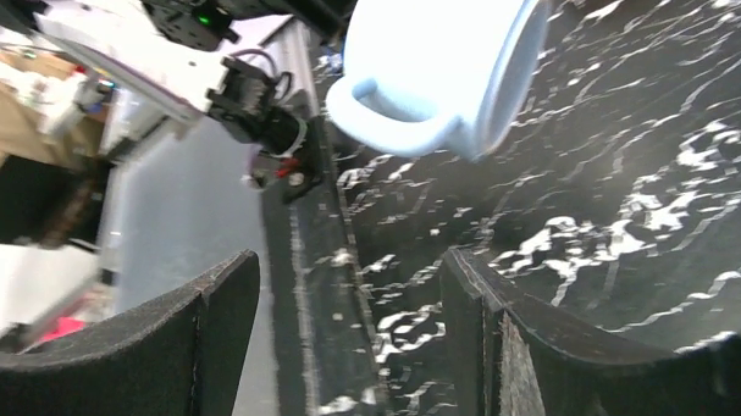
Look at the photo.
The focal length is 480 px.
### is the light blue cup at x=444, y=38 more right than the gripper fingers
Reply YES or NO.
YES.

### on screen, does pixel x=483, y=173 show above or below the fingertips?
Above.

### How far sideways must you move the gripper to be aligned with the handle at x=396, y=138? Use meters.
0.018 right

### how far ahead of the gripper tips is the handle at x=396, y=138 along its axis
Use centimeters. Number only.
8.4

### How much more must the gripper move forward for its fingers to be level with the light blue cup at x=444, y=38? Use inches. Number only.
4.9

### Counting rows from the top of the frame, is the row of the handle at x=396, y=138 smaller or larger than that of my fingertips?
Smaller.

